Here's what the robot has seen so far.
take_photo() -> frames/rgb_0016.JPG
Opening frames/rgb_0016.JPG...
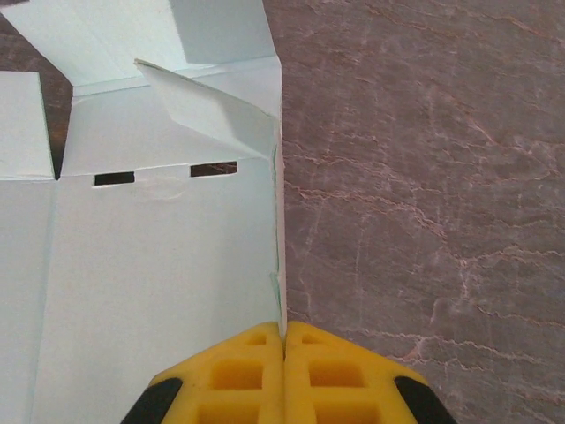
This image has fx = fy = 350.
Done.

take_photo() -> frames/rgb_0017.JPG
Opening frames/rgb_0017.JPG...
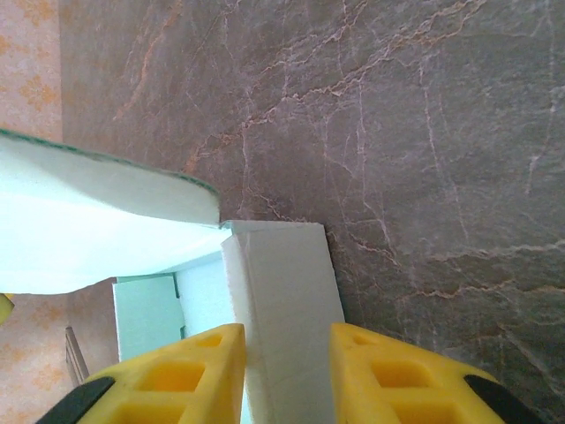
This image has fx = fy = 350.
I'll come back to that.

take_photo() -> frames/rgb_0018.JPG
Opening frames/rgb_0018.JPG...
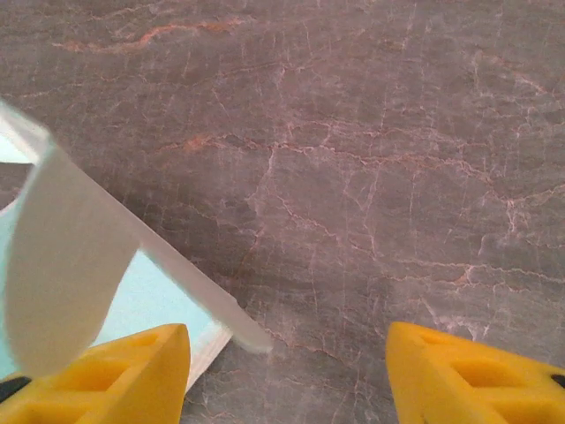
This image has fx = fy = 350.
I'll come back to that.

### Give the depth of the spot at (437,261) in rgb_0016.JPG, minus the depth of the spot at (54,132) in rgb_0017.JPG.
-46.8cm.

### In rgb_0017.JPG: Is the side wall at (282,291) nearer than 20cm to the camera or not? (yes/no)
Yes.

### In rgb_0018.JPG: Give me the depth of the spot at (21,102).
30.1cm.

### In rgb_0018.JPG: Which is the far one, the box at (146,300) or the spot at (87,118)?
The spot at (87,118).

